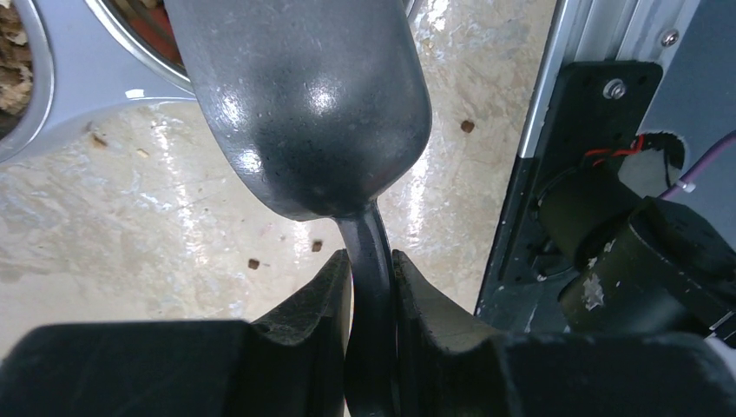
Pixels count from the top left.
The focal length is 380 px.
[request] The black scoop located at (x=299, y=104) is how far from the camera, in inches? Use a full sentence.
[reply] The black scoop located at (x=299, y=104) has a depth from the camera of 3.4 in.
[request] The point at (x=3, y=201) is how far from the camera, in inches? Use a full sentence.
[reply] The point at (x=3, y=201) has a depth from the camera of 9.2 in.
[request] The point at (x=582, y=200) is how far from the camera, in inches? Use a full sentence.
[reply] The point at (x=582, y=200) has a depth from the camera of 10.5 in.
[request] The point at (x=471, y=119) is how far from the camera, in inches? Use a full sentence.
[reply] The point at (x=471, y=119) has a depth from the camera of 10.0 in.
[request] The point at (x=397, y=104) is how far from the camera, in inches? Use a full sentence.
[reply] The point at (x=397, y=104) has a depth from the camera of 3.7 in.
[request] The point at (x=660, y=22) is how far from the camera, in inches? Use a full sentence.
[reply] The point at (x=660, y=22) has a depth from the camera of 9.1 in.
